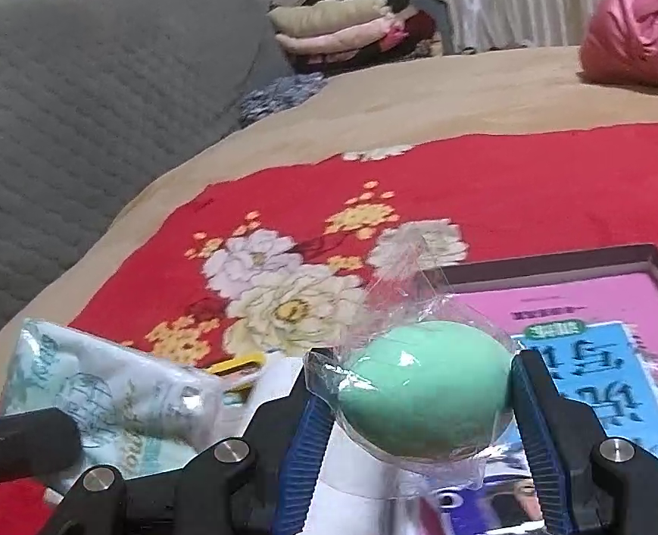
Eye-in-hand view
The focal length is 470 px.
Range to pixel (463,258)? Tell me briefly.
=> It's 18.5 inches away.
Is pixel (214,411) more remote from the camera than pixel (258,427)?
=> Yes
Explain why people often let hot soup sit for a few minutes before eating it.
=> Letting it cool a little keeps it from burning the mouth.
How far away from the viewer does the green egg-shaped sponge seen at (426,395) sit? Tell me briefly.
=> Maybe 4.1 inches.
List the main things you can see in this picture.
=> Gripper jaws, wrapped green item, red cloth, plastic packet, printed items, folded fabrics
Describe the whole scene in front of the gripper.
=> A gripper with two dark jaws holds a rounded green item in clear plastic wrap above a bed or similar soft surface. Below it are a red floral cloth, a plastic packet and some printed items, one of them bright blue. Folded fabrics are stacked in the background beside a grey quilted surface.
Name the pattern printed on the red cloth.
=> Large pale flowers with small yellow blossoms
